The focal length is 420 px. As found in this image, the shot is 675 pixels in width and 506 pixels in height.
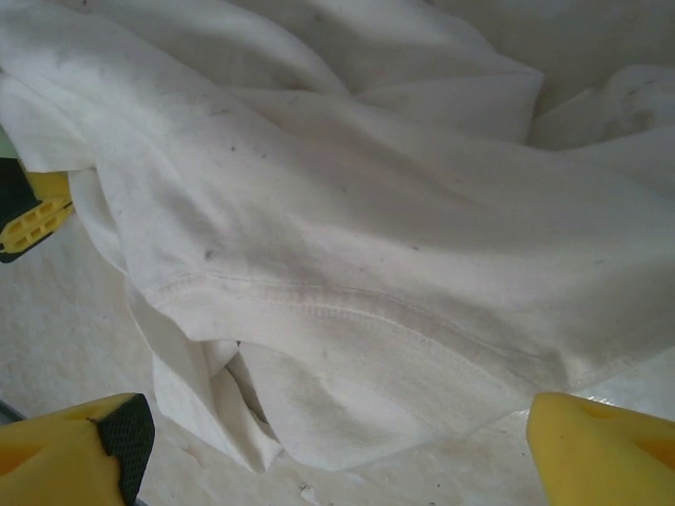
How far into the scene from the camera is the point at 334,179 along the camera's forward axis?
12.5 cm

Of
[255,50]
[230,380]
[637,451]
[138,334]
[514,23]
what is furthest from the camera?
[138,334]

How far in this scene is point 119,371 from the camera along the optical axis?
0.340 metres

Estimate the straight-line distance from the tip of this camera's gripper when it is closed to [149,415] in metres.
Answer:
0.044

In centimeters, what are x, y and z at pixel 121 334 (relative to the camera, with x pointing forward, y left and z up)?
(32.4, 17.0, -6.1)

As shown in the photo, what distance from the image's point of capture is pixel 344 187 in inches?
4.91

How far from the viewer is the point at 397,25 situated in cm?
15.3

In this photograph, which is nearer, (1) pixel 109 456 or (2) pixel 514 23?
(1) pixel 109 456

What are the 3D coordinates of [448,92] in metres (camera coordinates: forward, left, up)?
(0.134, -0.036, 0.054)

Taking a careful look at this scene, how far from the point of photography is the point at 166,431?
1.046 feet

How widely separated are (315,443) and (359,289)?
6.2 cm

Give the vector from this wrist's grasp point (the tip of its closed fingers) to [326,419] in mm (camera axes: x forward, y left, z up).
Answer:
(54, 5, -22)

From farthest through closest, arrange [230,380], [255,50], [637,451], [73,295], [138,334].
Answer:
[73,295], [138,334], [230,380], [255,50], [637,451]

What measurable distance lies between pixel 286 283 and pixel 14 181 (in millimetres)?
238

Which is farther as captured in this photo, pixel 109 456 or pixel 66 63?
pixel 66 63

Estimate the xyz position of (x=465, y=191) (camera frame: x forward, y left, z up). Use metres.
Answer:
(0.118, -0.037, 0.019)

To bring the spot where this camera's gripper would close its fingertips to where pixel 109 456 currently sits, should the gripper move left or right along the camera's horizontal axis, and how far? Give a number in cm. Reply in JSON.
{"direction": "left", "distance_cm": 4.4}

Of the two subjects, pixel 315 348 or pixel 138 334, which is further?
pixel 138 334

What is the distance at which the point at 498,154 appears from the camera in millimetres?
116

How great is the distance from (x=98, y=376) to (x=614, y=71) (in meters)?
0.414

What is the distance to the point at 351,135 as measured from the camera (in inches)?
5.13

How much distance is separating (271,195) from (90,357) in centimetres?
32.7

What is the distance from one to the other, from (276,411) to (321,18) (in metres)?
0.160

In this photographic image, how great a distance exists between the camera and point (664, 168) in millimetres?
108

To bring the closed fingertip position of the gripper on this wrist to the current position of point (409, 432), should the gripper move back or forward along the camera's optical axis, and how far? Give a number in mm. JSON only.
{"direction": "forward", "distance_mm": 34}

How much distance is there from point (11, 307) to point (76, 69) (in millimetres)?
403

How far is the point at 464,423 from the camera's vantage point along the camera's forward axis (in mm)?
117
